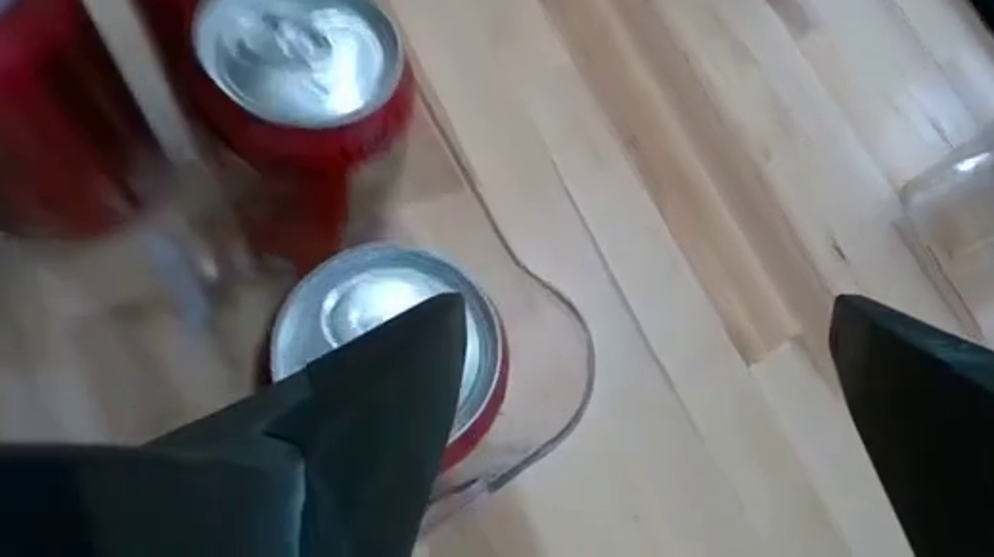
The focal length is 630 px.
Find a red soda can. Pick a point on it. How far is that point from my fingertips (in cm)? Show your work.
Where the fingertips would meet: pixel (651, 320), depth ≈ 10.9 cm
Red soda can: pixel (303, 96), depth ≈ 17.2 cm
Forward = object depth - fingertip depth = 17.2 - 10.9 = 6.3 cm
Right of the fingertips ≈ -9.0 cm
Down from the fingertips ≈ -5.1 cm
Total distance = √(forward² + right² + down²) = √(6.3² + (-9.0)² + (-5.1)²) = 12.1 cm
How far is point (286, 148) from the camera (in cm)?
17.2
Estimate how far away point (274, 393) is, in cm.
6.9
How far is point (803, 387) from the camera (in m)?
0.334
